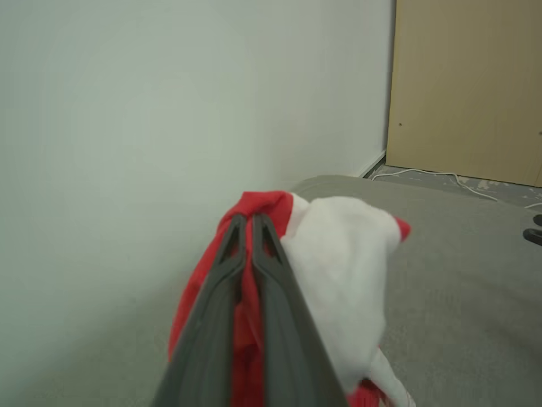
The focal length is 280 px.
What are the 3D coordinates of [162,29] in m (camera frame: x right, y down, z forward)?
(-0.181, -0.294, 0.439)

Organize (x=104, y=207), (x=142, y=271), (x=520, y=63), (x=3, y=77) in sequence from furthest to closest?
(x=520, y=63) → (x=142, y=271) → (x=104, y=207) → (x=3, y=77)

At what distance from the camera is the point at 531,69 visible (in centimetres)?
91.3

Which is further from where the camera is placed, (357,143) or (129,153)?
(357,143)

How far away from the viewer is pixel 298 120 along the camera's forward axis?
0.810 meters

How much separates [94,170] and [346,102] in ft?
2.928

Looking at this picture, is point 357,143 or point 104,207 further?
point 357,143

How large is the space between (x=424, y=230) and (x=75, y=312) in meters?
0.564

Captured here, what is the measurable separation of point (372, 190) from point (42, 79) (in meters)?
0.602

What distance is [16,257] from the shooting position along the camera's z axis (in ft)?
1.096

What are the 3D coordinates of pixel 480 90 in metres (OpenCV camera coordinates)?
(0.762, -0.414, 1.056)

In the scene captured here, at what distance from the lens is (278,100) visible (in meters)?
0.717

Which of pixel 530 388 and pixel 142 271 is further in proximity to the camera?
pixel 142 271

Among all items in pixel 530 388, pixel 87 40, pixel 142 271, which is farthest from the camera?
pixel 142 271

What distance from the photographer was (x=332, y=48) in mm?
884

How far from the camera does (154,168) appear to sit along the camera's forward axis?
0.478 metres

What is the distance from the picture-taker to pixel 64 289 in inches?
15.41

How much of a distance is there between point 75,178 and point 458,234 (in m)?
0.577

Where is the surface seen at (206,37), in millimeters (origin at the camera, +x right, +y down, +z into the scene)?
(-123, -319, 511)

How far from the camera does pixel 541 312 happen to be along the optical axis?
315mm

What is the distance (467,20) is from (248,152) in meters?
0.955

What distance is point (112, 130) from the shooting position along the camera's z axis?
0.405 meters

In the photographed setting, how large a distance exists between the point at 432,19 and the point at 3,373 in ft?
4.883
